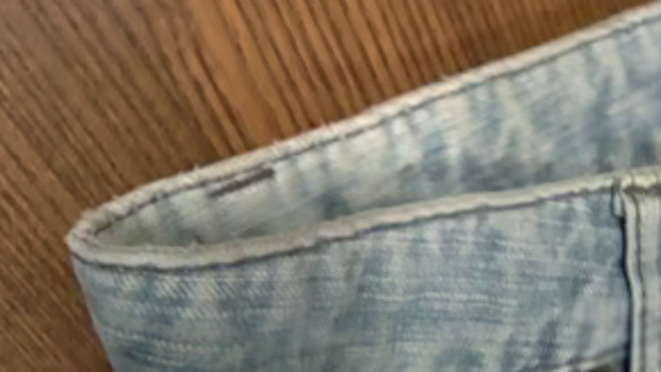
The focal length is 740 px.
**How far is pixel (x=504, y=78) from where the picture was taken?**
Estimated at 13.9 centimeters.

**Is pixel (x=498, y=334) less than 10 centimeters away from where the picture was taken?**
No

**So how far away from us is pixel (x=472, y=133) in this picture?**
13.9 centimeters or so.

